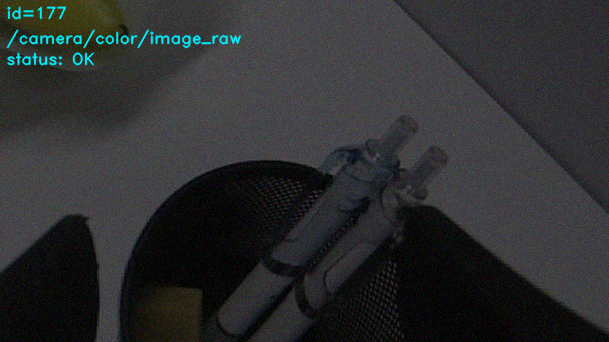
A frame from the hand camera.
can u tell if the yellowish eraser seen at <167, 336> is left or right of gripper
left
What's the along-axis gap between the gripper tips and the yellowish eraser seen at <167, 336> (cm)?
5
